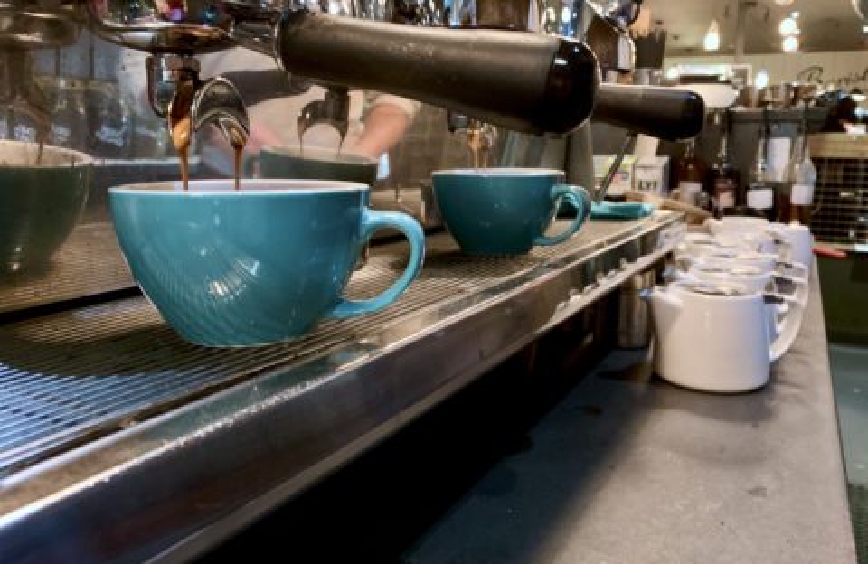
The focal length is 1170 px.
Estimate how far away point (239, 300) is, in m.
0.46
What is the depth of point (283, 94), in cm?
66.6
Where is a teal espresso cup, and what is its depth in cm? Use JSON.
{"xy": [254, 255], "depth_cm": 45.8}
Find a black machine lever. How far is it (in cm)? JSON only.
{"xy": [451, 69], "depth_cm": 46.7}
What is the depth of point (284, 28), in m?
0.48
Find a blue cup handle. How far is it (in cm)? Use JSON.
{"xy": [407, 273], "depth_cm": 50.4}
